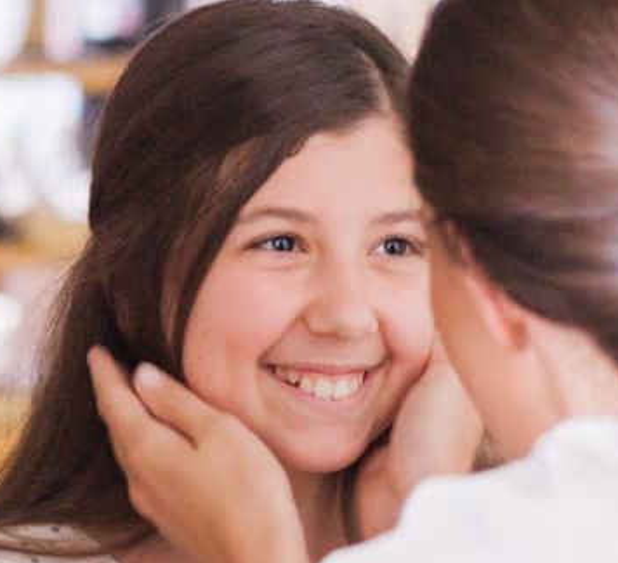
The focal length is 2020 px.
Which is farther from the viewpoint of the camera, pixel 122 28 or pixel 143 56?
pixel 122 28

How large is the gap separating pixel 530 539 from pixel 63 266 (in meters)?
0.78

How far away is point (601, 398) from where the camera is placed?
87 cm

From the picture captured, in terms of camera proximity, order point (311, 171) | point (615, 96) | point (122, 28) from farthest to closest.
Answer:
1. point (122, 28)
2. point (311, 171)
3. point (615, 96)

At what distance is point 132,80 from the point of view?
4.33 ft

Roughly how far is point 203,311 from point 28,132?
396 cm

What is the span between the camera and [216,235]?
1258 mm

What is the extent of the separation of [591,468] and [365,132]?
0.54 metres

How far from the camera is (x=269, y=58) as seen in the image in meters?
1.28

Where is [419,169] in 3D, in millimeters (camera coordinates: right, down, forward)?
(49, -50, 908)

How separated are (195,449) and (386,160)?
226 mm

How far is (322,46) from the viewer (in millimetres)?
1291

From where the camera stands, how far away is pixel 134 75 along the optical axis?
1.32m

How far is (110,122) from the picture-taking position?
133 cm

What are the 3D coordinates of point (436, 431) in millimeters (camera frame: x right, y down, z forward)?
(80, 94, 1278)

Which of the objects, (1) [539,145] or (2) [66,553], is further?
(2) [66,553]

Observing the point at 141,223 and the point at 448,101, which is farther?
the point at 141,223

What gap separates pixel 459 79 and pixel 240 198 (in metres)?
0.41

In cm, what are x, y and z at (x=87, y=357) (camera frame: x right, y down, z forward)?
(-15, 5, 136)

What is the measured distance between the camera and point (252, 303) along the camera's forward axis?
1.24m

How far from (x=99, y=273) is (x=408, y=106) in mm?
463

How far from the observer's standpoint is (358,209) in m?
1.25

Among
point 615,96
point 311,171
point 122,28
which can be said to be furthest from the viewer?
point 122,28
